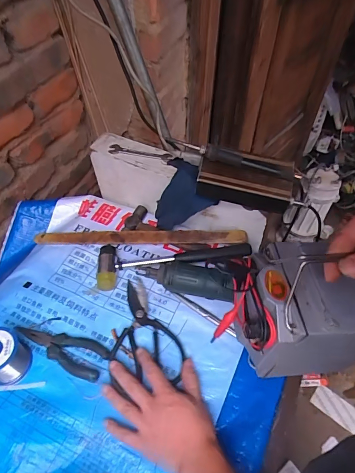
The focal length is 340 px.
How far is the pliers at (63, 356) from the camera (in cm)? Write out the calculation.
Opposite edges: (15, 329), (99, 371)
Actual span across the view ~ 14.4 cm
Apparent span = sqrt((99 - 15)**2 + (371 - 329)**2) = 94 px
Depth = focal length * actual span / apparent span = 340 * 14.4 / 94 = 52.1 cm
